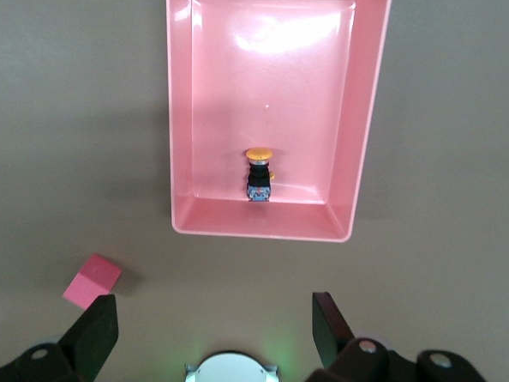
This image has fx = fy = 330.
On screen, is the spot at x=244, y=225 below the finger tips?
no
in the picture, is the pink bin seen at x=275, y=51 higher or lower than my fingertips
higher
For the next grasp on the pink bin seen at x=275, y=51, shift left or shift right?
right
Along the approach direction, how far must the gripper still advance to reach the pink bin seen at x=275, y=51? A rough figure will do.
~0.32 m
